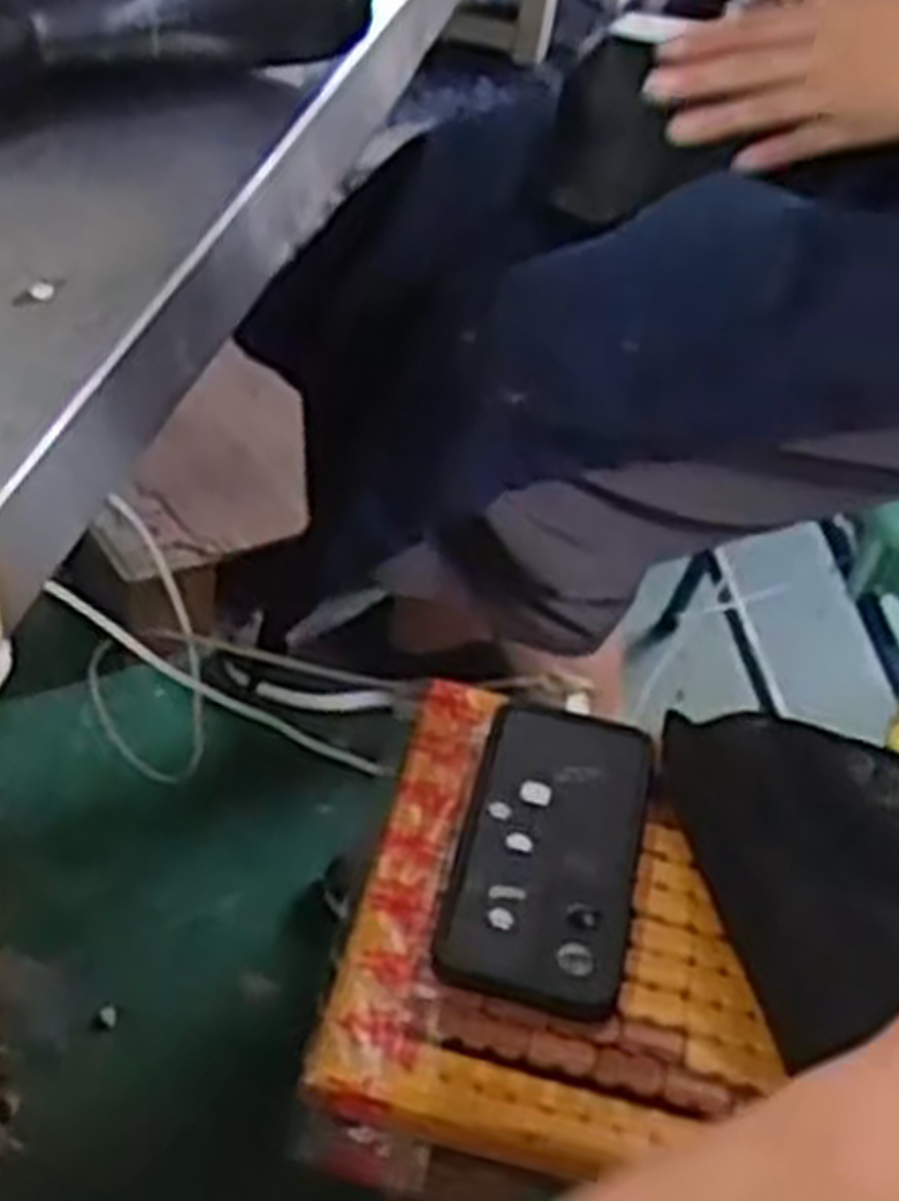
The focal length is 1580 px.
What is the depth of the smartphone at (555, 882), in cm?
72.6
